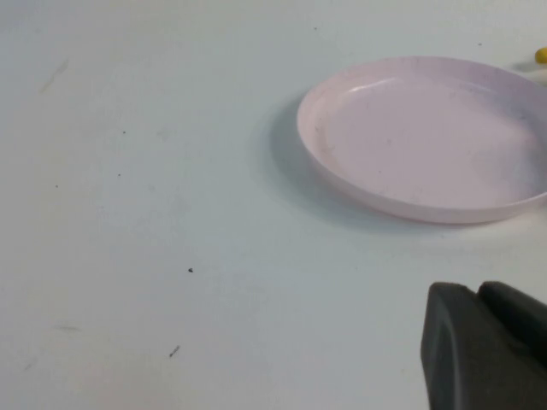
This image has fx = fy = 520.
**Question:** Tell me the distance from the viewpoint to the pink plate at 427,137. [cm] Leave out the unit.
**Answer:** 36.6

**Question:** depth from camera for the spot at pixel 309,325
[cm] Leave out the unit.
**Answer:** 25.4

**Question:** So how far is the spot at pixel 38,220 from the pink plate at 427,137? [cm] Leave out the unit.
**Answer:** 26.2

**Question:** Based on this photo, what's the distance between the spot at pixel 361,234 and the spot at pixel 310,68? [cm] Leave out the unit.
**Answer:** 20.8

